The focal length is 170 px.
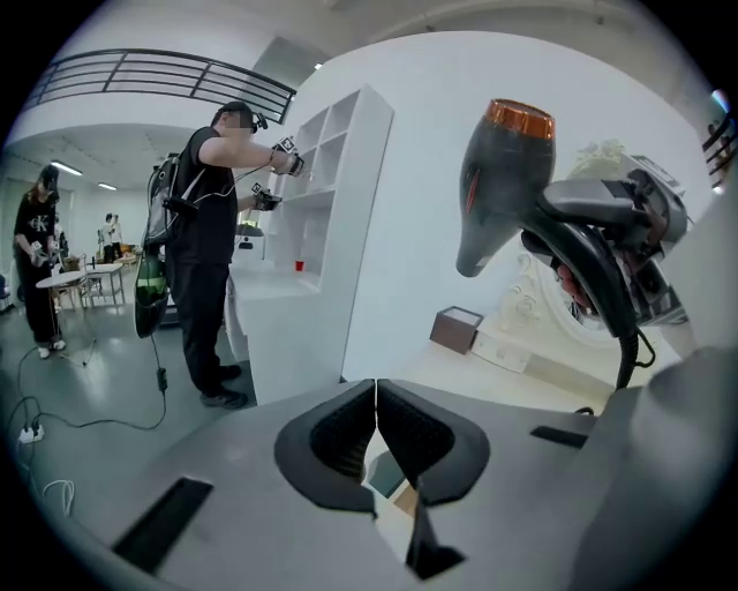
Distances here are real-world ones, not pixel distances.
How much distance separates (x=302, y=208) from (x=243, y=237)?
91.2cm

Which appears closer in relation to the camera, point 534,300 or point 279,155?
point 534,300

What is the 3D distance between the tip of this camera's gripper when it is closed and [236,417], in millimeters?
86

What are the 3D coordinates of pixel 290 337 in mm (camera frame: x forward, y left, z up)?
(778, 394, -204)

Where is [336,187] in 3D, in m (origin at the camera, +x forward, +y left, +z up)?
(0.716, 0.165, 0.493)

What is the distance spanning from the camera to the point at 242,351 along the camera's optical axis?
3.661ft

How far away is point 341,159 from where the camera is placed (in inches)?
26.86

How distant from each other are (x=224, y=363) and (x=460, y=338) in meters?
1.568

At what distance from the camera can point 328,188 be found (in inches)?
29.62

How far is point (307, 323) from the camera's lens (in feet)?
2.727

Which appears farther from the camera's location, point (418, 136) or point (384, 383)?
point (418, 136)

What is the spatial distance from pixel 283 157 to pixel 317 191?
25.6 cm

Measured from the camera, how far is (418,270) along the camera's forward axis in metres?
0.765

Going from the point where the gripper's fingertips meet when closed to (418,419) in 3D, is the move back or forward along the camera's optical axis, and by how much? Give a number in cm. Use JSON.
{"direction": "back", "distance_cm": 4.1}

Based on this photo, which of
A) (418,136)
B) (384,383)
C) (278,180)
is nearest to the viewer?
(384,383)

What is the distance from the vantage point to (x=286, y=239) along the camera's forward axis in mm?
1241

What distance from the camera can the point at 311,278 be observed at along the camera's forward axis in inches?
42.05

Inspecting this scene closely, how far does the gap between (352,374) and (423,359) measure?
804 mm

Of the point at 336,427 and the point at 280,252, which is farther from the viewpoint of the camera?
the point at 280,252

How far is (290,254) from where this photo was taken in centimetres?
130.0

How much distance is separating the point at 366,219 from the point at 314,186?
37.3 centimetres

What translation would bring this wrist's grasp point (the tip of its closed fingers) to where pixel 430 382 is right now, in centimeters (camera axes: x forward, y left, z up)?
(23.2, -11.8, -13.5)

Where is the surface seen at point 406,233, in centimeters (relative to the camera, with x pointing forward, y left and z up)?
(78.7, -16.2, 29.0)

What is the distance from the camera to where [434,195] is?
0.681 m

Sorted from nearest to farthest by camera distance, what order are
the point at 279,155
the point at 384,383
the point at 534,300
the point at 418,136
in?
the point at 384,383
the point at 534,300
the point at 279,155
the point at 418,136

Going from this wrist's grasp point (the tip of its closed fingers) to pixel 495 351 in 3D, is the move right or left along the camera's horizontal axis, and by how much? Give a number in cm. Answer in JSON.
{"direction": "right", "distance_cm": 35.3}

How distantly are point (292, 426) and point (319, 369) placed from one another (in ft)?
3.504
